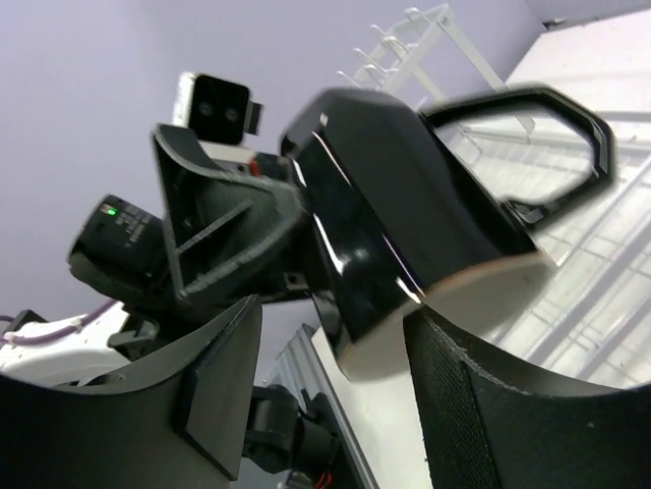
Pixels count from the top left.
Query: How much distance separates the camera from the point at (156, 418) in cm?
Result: approx. 6.3 cm
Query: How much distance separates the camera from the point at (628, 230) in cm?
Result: approx. 39.4 cm
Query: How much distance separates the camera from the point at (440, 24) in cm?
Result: approx. 41.9 cm
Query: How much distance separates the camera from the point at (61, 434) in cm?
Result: approx. 4.6 cm
